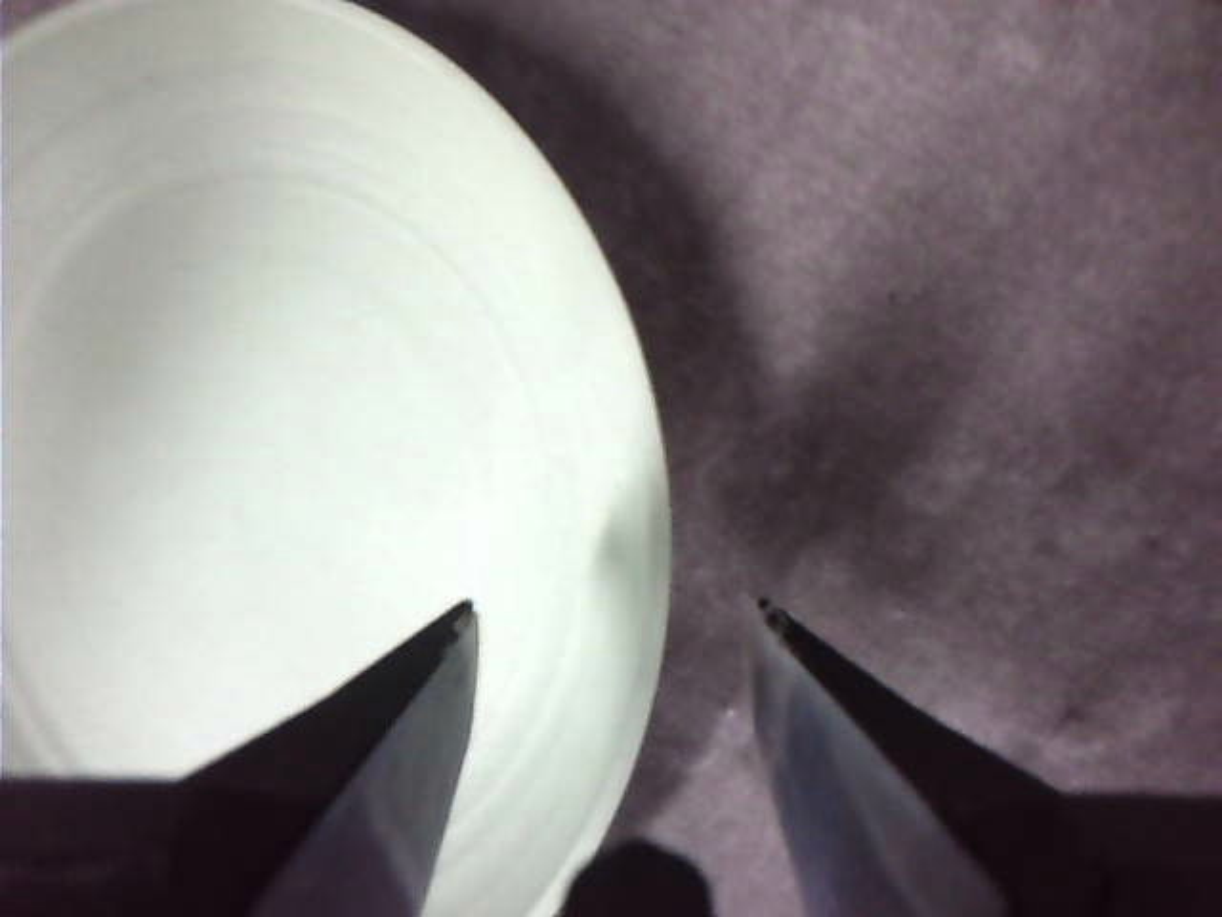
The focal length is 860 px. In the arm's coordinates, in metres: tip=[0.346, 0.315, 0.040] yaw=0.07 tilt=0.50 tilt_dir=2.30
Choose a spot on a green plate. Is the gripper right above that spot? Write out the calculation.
Green plate: at (289, 423)
Spot straight below the gripper: (637, 615)
Offset right in the picture ≈ -0.081 m
Offset up in the picture ≈ 0.033 m
Picture right, in the arm's axes = (cos(yaw), sin(yaw)) = (cos(0.07), sin(0.07)) = (0.998, 0.070)
Picture up, in the arm's axes = (-sin(yaw), cos(yaw)) = (-0.070, 0.998)
Move = offset right × picture right + offset up × picture up = -0.081 × (0.998, 0.070) + 0.033 × (-0.070, 0.998) = (-0.083, 0.027) m
Target = tip + move = (0.346, 0.315) + (-0.083, 0.027) = (0.263, 0.342) m
Length of the move = √((-0.083)² + 0.027²) = 0.087 m
Lined up (within 0.02 m)? 0.087 ≥ 0.02, so no
